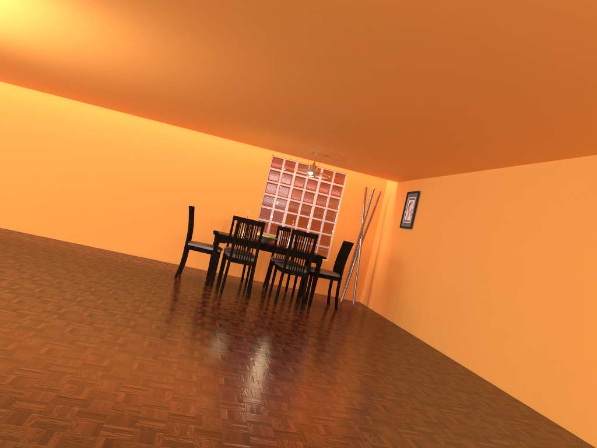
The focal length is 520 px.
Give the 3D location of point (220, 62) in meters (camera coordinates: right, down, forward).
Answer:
(-0.48, -1.00, 3.22)

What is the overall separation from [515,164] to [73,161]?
521 cm

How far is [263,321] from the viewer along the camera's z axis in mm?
4310

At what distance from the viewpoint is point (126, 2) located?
255 cm

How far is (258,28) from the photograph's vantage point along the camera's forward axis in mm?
2503

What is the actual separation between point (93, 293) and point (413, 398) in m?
2.43

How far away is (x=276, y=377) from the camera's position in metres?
2.80

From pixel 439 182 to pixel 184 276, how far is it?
303 centimetres

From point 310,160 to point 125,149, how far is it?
239 cm

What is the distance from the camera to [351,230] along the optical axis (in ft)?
23.7

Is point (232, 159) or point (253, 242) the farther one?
point (232, 159)

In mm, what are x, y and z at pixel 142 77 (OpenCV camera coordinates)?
(-1241, -1167, 4114)

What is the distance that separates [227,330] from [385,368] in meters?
1.13

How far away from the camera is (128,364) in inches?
97.5

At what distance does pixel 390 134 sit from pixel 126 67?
82.9 inches

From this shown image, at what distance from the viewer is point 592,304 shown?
3112 mm

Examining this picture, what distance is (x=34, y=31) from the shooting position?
11.4 feet

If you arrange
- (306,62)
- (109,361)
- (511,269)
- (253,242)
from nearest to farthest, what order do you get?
1. (109,361)
2. (306,62)
3. (511,269)
4. (253,242)

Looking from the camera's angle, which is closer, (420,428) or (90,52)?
(420,428)

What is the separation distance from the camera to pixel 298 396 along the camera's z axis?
8.46 ft

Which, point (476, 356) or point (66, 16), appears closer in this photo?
point (66, 16)

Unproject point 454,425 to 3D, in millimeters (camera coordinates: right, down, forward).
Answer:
(808, 1044, 2680)

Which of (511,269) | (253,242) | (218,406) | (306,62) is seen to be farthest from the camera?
(253,242)
